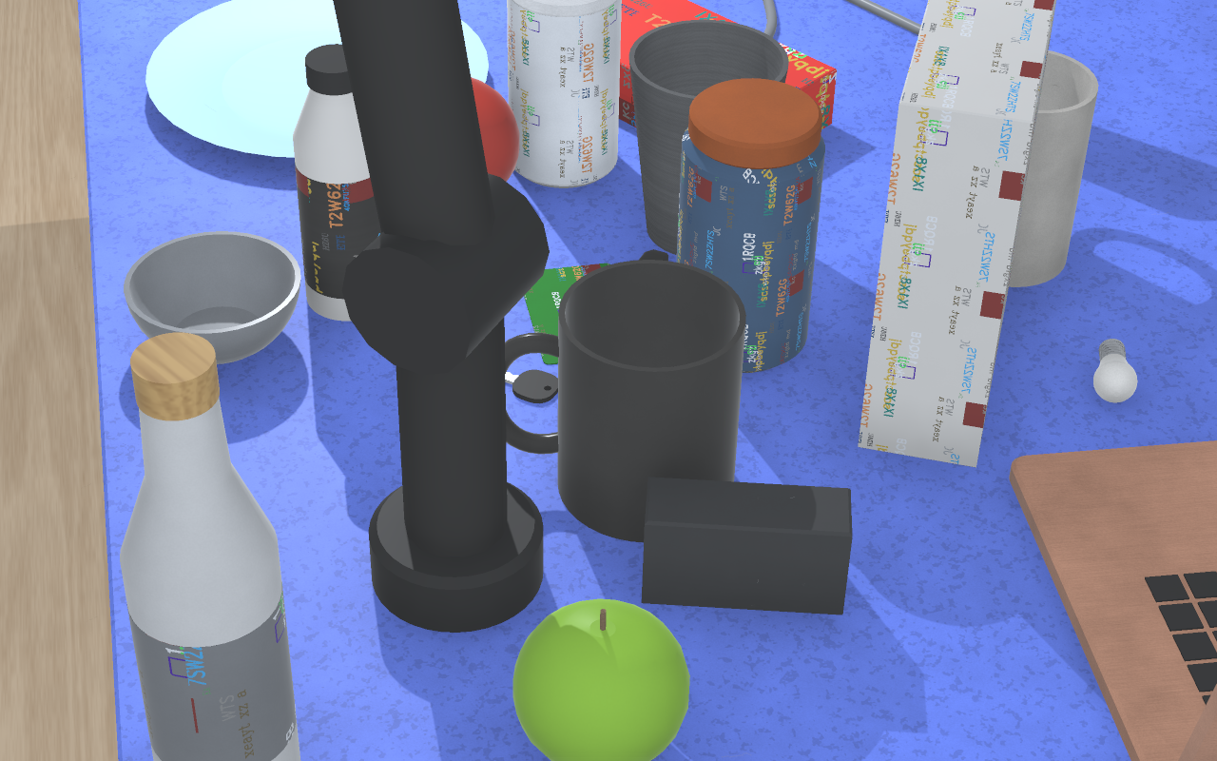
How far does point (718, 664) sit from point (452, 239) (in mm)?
241

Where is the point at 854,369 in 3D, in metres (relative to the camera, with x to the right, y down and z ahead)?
(0.132, -0.006, 1.138)

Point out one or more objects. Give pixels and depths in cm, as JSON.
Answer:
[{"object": "box", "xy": [953, 224], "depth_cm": 99.2}, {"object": "bowl", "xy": [216, 290], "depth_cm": 116.6}]

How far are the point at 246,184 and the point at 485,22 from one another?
242 millimetres

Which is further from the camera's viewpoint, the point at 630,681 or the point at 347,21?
the point at 630,681

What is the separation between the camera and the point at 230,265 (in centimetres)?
116.5

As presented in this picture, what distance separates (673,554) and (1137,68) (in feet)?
1.97

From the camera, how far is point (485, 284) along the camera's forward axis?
86.7 centimetres

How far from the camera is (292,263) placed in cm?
113.7

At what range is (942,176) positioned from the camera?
3.209ft

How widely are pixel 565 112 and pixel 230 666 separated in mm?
507

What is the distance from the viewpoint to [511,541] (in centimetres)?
97.6

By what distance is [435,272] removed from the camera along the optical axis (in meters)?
0.85

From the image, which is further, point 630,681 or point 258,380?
point 258,380

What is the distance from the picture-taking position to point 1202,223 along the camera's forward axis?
4.117 feet

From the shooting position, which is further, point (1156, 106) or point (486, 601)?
point (1156, 106)

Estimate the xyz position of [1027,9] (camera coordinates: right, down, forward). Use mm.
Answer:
(203, -180, 1031)

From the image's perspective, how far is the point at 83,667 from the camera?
193.8 centimetres
